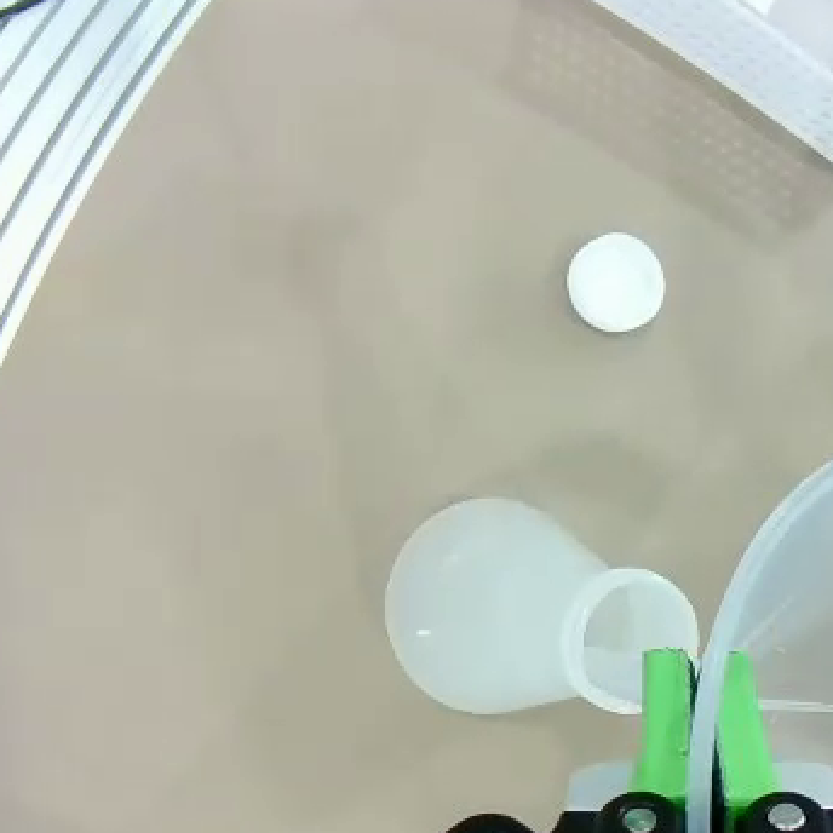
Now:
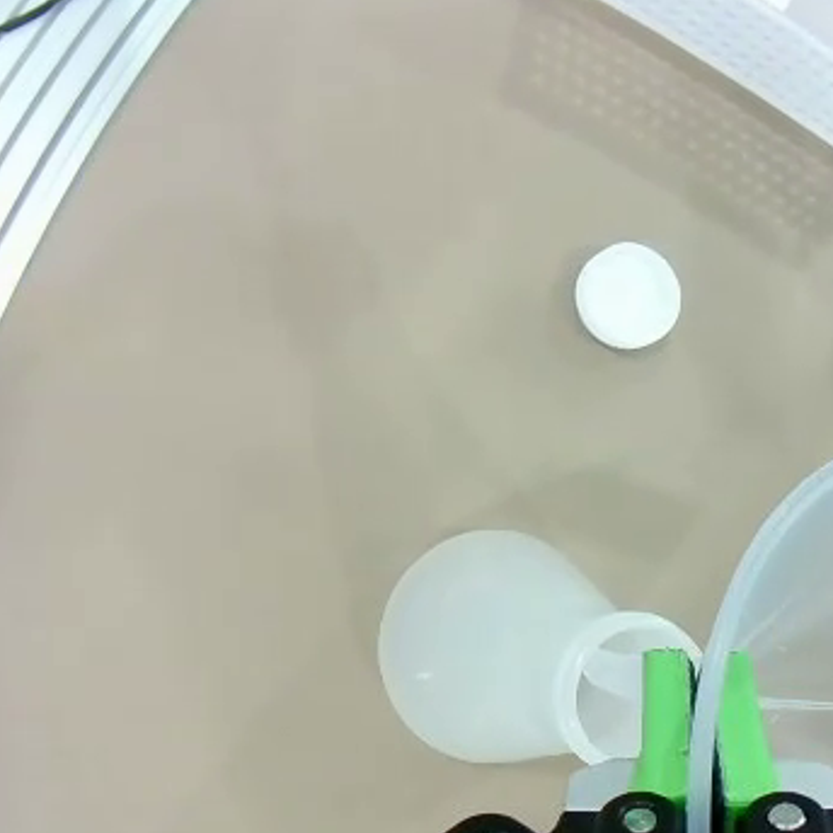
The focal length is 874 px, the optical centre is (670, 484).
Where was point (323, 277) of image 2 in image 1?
[334, 260]
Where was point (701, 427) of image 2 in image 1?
[681, 405]
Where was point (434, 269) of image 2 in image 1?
[438, 255]
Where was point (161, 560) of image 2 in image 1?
[180, 524]
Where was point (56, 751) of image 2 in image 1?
[78, 707]
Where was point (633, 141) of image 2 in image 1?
[622, 137]
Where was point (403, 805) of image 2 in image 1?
[404, 754]
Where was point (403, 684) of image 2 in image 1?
[405, 640]
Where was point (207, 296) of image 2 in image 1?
[225, 276]
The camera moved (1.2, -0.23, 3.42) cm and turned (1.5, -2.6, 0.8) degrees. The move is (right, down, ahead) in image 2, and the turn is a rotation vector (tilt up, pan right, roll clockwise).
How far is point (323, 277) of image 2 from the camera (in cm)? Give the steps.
In image 1: (334, 260)
Lens distortion: too large to triangulate
Depth by eye ≈ 36.9 cm
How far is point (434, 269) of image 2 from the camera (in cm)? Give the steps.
In image 1: (438, 255)
Lens distortion: too large to triangulate
Depth by eye ≈ 39.4 cm
